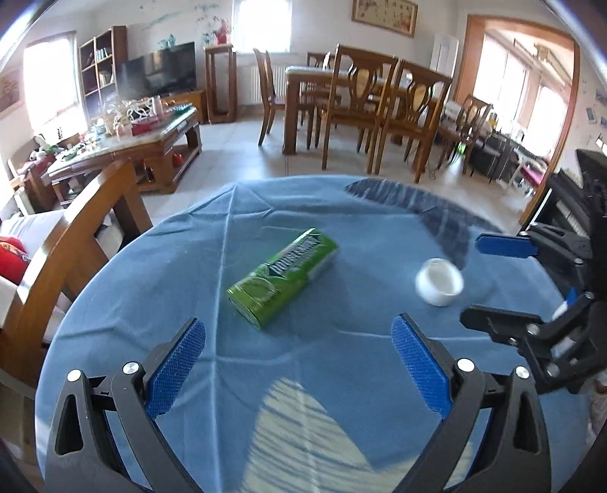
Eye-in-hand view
<question>Next: the spot at (216, 136) or the spot at (393, 219), which is closer to the camera?</question>
<answer>the spot at (393, 219)</answer>
<question>Next: the spot at (382, 263) or the spot at (175, 77), which is closer to the camera?</question>
<answer>the spot at (382, 263)</answer>
<question>Next: the spot at (272, 412) or the spot at (464, 131), which is closer to the camera?</question>
<answer>the spot at (272, 412)</answer>
<question>What's the spatial distance between the spot at (175, 77) and the spot at (382, 263), in mm?</question>
<answer>3744 millimeters</answer>
<question>Checking: how far is the spot at (313, 398) from my camera right now, in mm?</question>
<answer>125 millimeters</answer>
<question>distance from the spot at (393, 219) to the spot at (464, 131), in mm?</question>
<answer>3237 millimeters</answer>
<question>how far away is the spot at (313, 398) from the spot at (272, 412)
(in mm)</question>
<answer>27 millimeters</answer>
